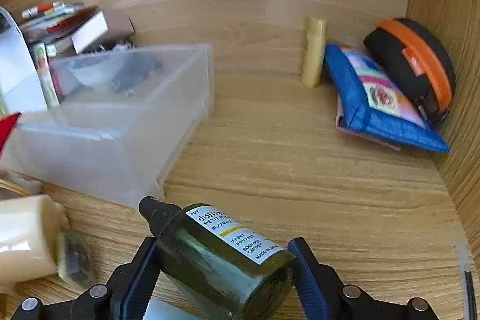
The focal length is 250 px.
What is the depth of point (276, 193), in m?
0.191
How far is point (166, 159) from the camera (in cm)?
18.4
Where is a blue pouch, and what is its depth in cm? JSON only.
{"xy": [375, 107], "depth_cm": 18.4}
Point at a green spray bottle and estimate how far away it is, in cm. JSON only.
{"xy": [237, 274], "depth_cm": 7.9}
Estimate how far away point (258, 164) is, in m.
0.215
